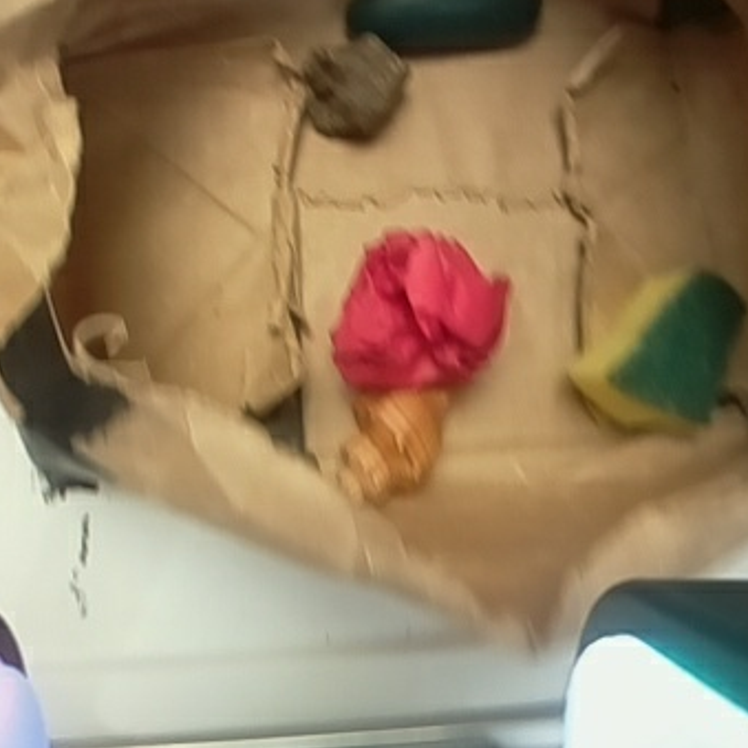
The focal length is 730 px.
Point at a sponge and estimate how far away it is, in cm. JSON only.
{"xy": [652, 376], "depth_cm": 22.7}
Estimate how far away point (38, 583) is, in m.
0.27
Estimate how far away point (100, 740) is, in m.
0.26
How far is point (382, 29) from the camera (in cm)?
26.5
